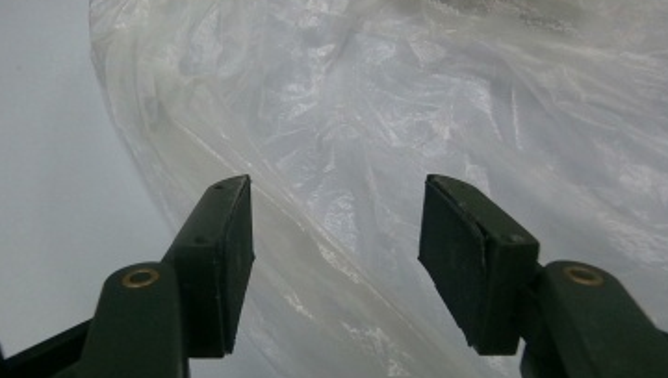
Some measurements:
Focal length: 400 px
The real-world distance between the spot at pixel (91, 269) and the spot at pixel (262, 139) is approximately 0.09 metres.
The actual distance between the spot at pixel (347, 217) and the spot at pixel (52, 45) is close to 0.22 metres.
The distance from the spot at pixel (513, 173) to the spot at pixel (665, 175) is 0.05 metres.
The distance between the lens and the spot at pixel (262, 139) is 0.18 metres.
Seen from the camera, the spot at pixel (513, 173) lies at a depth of 0.15 metres.
